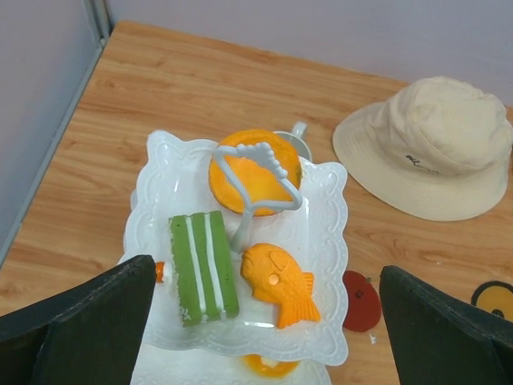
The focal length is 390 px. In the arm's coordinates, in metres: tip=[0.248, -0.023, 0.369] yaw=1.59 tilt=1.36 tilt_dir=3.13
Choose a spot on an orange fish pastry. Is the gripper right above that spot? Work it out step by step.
Orange fish pastry: pixel (281, 283)
Where the gripper would land: (244, 330)
Offset right in the image ≈ 0.022 m
Offset up in the image ≈ 0.028 m
Image right, in the arm's axes = (cos(yaw), sin(yaw)) = (cos(1.59), sin(1.59)) = (-0.019, 1.000)
Image up, in the arm's axes = (-sin(yaw), cos(yaw)) = (-1.000, -0.019)
Move = offset right × image right + offset up × image up = 0.022 × (-0.019, 1.000) + 0.028 × (-1.000, -0.019) = (-0.028, 0.021) m
Goal = tip + move = (0.248, -0.023) + (-0.028, 0.021) = (0.220, -0.002) m
Length of the move = √((-0.028)² + 0.021²) = 0.035 m
Lined up (within 0.02 m)? 0.035 ≥ 0.02, so no
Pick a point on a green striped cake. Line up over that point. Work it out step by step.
Green striped cake: pixel (203, 270)
Where the gripper would land: (244, 330)
Offset right in the image ≈ -0.026 m
Offset up in the image ≈ 0.029 m
Image right, in the arm's axes = (cos(yaw), sin(yaw)) = (cos(1.59), sin(1.59)) = (-0.019, 1.000)
Image up, in the arm's axes = (-sin(yaw), cos(yaw)) = (-1.000, -0.019)
Move = offset right × image right + offset up × image up = -0.026 × (-0.019, 1.000) + 0.029 × (-1.000, -0.019) = (-0.029, -0.027) m
Goal = tip + move = (0.248, -0.023) + (-0.029, -0.027) = (0.219, -0.050) m
Length of the move = √((-0.029)² + (-0.027)²) = 0.040 m
Lined up to begin with (within 0.02 m)? 0.040 ≥ 0.02, so no
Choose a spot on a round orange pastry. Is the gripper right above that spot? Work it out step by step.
Round orange pastry: pixel (260, 182)
Where the gripper would land: (244, 330)
Offset right in the image ≈ 0.003 m
Offset up in the image ≈ 0.087 m
Image right, in the arm's axes = (cos(yaw), sin(yaw)) = (cos(1.59), sin(1.59)) = (-0.019, 1.000)
Image up, in the arm's axes = (-sin(yaw), cos(yaw)) = (-1.000, -0.019)
Move = offset right × image right + offset up × image up = 0.003 × (-0.019, 1.000) + 0.087 × (-1.000, -0.019) = (-0.087, 0.001) m
Goal = tip + move = (0.248, -0.023) + (-0.087, 0.001) = (0.161, -0.022) m
Length of the move = √((-0.087)² + 0.001²) = 0.087 m
Lined up (within 0.02 m)? 0.087 ≥ 0.02, so no
